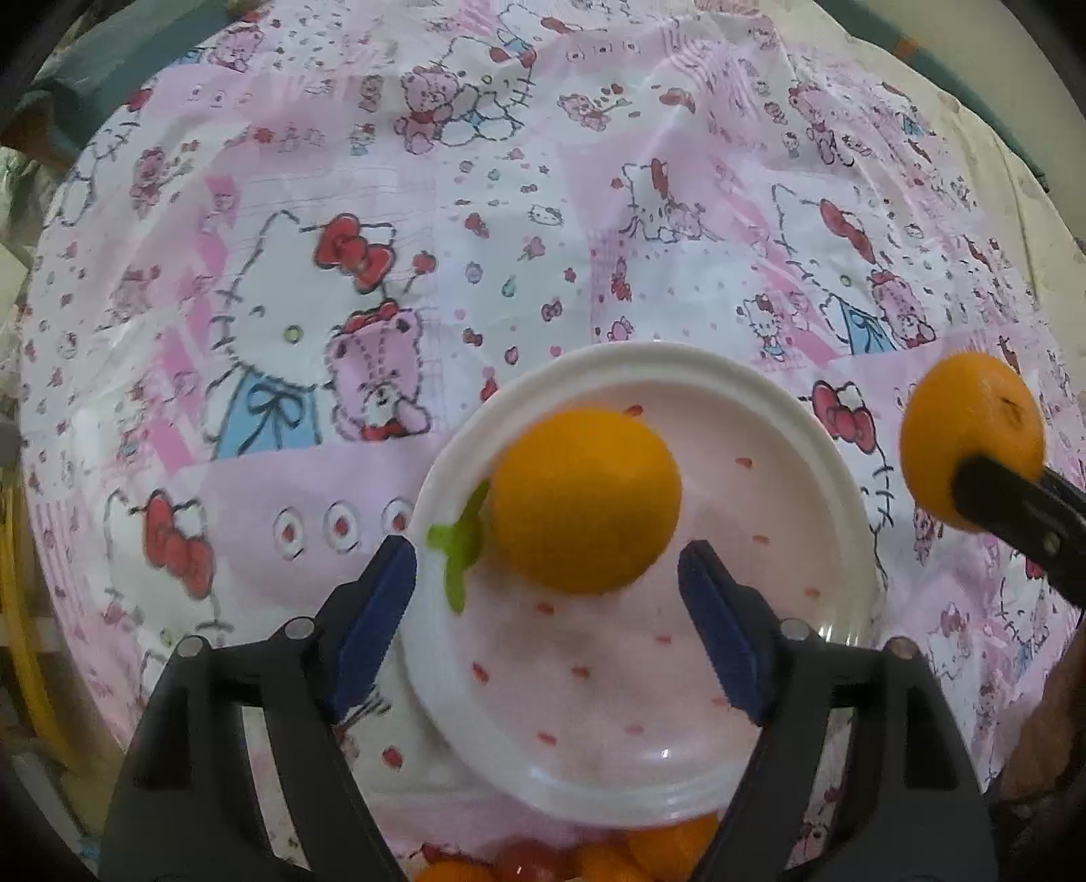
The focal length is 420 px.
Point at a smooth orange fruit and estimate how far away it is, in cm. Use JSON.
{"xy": [583, 499], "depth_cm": 11.7}
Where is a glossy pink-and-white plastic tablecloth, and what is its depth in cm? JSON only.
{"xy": [543, 224], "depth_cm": 18.0}
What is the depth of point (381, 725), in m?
0.122
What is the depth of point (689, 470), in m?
0.175
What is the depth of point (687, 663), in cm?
15.1
